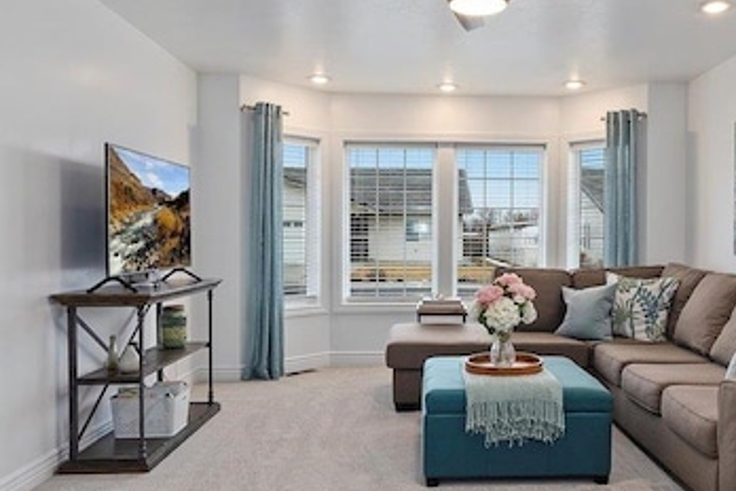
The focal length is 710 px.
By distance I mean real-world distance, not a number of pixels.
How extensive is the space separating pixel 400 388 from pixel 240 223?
7.09ft

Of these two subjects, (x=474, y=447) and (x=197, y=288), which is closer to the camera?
(x=474, y=447)

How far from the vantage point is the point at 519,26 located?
4.53 meters

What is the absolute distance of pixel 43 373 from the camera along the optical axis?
3.87 metres

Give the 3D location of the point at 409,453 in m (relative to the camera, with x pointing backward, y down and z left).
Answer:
(-4.06, 1.20, -0.25)

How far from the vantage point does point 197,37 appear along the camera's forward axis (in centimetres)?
509

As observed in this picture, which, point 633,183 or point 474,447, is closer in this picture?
point 474,447

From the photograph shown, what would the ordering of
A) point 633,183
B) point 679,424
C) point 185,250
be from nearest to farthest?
point 679,424 < point 185,250 < point 633,183

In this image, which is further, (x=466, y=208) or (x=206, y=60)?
(x=466, y=208)

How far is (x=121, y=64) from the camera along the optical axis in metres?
4.78

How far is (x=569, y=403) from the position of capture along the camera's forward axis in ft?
11.4

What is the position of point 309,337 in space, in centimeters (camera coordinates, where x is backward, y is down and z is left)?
(-677, 86, 52)

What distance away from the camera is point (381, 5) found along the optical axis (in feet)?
13.8

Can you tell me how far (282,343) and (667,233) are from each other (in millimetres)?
3544

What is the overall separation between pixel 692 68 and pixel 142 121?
13.9ft

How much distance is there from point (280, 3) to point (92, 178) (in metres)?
1.51

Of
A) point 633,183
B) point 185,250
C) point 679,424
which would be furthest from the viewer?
point 633,183

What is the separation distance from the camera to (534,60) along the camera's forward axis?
213 inches

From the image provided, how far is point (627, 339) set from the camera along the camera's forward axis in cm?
508

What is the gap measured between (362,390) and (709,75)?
3855 millimetres

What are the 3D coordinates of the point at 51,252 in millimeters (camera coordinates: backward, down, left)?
(-3951, 39, 1634)

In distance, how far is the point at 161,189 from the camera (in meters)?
4.66

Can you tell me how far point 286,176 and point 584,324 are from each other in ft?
10.3
